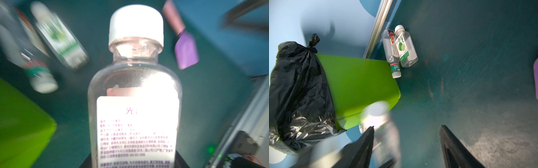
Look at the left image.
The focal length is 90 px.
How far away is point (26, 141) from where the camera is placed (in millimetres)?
164

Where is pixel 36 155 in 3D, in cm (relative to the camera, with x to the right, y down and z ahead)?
(-19.6, 11.9, 18.9)

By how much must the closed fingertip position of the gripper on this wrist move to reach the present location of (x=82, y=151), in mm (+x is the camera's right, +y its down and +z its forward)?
(-134, 96, 158)

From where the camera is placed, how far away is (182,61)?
11.65 inches

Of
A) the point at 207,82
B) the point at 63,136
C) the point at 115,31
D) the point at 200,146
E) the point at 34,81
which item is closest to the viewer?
the point at 115,31

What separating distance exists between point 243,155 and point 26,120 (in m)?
0.568

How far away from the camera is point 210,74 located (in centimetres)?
31.4

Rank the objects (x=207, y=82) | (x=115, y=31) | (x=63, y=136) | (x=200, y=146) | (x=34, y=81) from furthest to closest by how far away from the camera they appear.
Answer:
(x=207, y=82) > (x=200, y=146) > (x=63, y=136) > (x=34, y=81) > (x=115, y=31)

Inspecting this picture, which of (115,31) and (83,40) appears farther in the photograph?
(83,40)

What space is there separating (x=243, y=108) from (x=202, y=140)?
0.181 meters

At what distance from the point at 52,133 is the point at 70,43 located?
220 millimetres

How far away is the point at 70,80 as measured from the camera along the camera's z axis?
27.2cm

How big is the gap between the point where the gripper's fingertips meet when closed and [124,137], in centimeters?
4.3

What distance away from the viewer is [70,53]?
24.1cm

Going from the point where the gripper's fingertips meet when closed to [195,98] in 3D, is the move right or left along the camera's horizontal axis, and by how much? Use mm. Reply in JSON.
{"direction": "right", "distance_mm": 201}

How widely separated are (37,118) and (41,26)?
8.57 inches

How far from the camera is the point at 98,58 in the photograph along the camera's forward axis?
287 mm

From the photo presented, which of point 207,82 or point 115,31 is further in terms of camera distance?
point 207,82

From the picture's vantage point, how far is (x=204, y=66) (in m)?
0.316

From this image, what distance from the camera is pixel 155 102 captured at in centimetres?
6.1

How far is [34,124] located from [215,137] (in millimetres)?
480

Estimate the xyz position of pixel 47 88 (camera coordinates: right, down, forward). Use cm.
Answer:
(-20.3, -0.8, 22.4)

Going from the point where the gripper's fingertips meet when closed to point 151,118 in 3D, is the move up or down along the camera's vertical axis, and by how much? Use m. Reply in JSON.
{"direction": "up", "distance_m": 0.035}

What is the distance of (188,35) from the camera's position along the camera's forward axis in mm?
299

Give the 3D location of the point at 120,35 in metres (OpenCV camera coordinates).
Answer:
(-0.008, -0.034, 0.061)

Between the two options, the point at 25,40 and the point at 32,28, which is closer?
the point at 25,40
